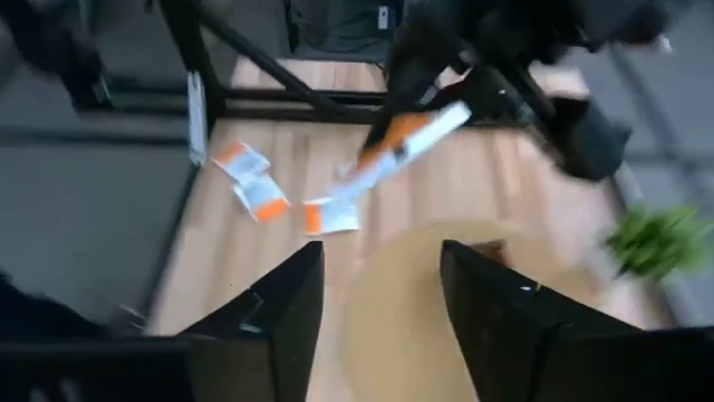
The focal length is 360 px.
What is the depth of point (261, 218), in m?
0.589
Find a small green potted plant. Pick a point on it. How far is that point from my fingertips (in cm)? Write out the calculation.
Where the fingertips would meet: at (390, 259), depth: about 10.9 cm
Small green potted plant: at (655, 245), depth: about 44.1 cm
Ahead = object depth - fingertip depth = 44.1 - 10.9 = 33.2 cm
Right of the fingertips: about 35.8 cm
Down from the fingertips: about 4.0 cm
Distance = sqrt(ahead^2 + right^2 + down^2) = sqrt(33.2^2 + 35.8^2 + 4.0^2) = 49.0 cm
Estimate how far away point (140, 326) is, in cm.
47.1
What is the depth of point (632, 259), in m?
0.457
